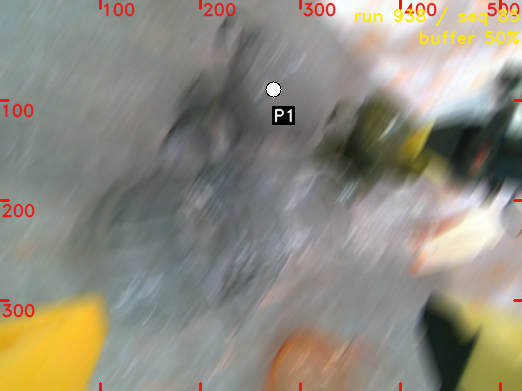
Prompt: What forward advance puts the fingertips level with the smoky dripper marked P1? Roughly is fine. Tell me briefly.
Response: About 10 inches.

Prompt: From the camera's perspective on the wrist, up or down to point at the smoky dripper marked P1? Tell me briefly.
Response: Up, toward the smoky dripper marked P1.

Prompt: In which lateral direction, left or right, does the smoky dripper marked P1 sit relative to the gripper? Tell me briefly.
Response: Right, no doubt.

